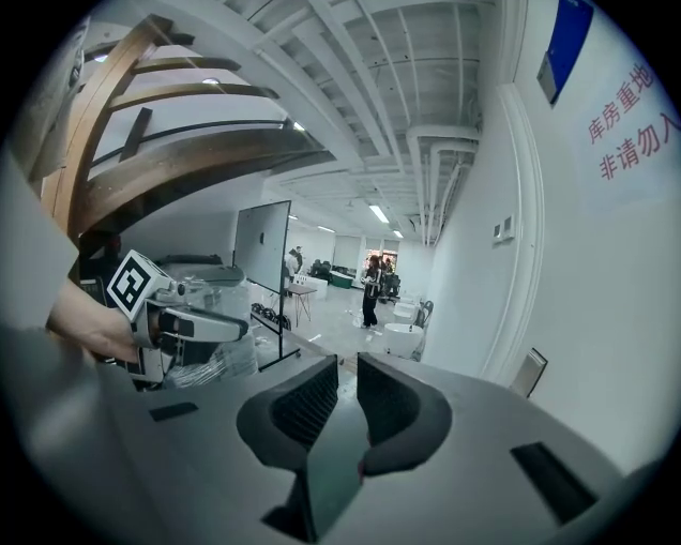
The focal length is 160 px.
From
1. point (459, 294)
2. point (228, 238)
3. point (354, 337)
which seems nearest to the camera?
point (459, 294)

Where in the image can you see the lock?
(528,373)

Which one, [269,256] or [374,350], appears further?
[374,350]

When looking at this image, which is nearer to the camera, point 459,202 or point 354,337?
point 459,202

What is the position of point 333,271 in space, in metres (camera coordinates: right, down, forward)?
(-0.223, -0.033, 5.172)

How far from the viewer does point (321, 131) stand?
3.788 feet

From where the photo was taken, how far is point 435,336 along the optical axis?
5.815 feet

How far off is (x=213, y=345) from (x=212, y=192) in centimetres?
234.6

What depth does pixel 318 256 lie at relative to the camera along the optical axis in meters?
5.114

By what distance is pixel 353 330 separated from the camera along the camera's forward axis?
340.2cm

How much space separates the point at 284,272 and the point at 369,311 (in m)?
2.688

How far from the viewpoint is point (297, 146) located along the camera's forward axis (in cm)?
110.8

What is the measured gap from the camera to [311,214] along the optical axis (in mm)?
4245

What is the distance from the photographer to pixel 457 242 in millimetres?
1541

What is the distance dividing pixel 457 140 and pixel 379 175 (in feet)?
3.181

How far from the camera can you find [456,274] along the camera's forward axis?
53.88 inches

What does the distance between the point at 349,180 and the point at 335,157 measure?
89.5cm

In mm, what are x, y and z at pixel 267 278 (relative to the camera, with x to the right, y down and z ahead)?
(-774, 67, 1626)
